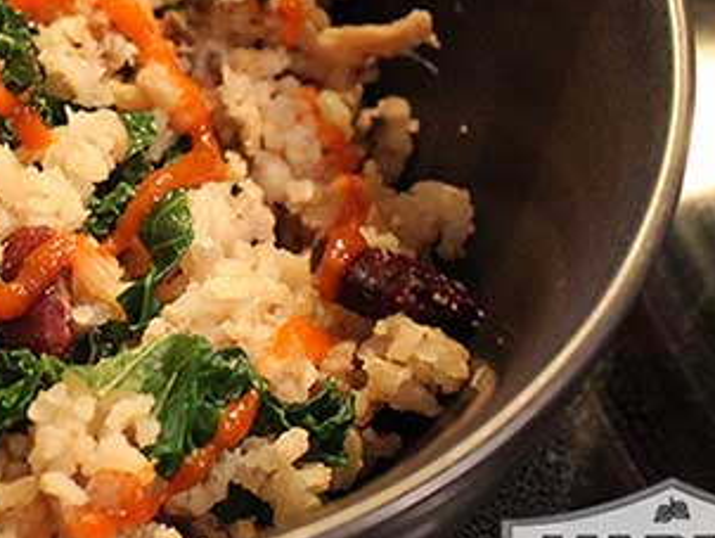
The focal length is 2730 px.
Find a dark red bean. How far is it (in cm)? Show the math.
Pixel: (408, 290)
Edge pixels: (346, 273), (481, 311)
Span in pixels = √((481 − 346)² + (311 − 273)²) = 140 px
Actual span ≈ 1.6 cm
Depth = focal length × actual span / span in pixels = 2730 × 1.6 / 140 = 31.2 cm
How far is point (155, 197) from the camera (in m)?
0.322
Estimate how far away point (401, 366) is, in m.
0.309
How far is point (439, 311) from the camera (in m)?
0.317
